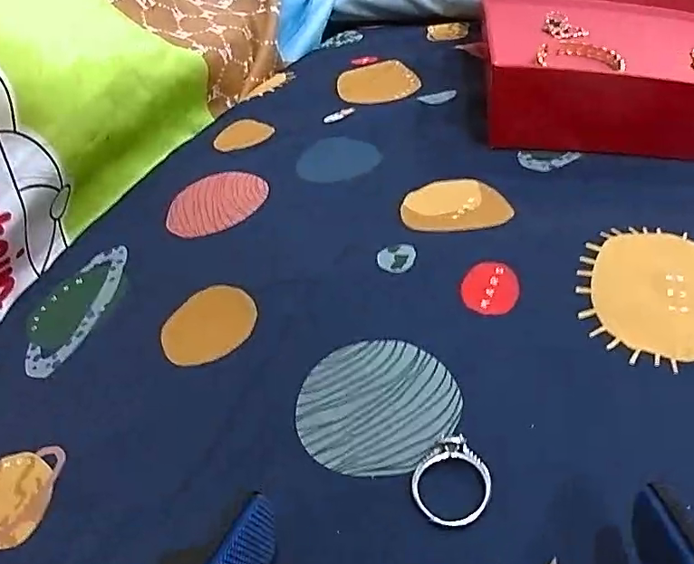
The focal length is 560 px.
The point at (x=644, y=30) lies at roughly 14.0 inches from the camera.
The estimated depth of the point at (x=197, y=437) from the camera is 6.1 inches.
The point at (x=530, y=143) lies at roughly 10.2 inches from the camera.
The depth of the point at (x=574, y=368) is 6.1 inches.
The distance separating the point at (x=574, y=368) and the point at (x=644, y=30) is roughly 13.4 inches.
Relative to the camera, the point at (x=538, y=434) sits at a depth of 5.5 inches.
